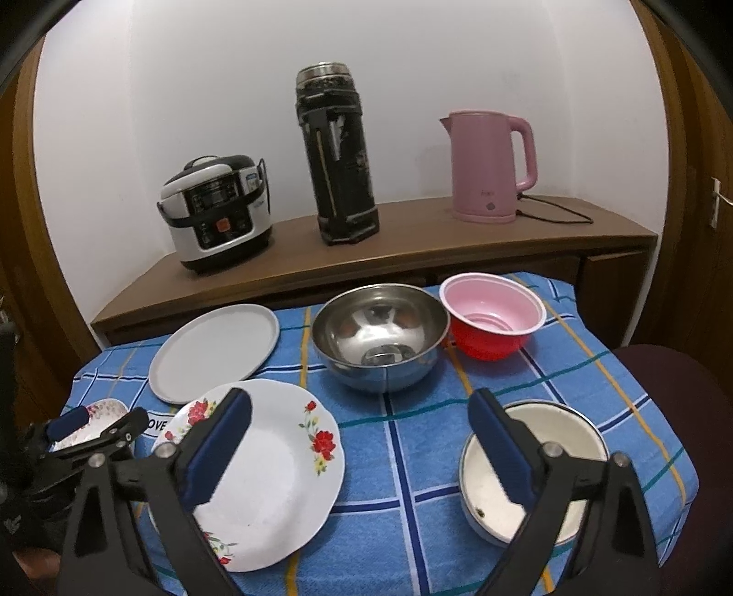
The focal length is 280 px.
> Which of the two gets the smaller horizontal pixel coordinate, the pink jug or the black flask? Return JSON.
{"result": "the black flask"}
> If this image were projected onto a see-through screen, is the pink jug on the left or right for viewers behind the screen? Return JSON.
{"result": "left"}
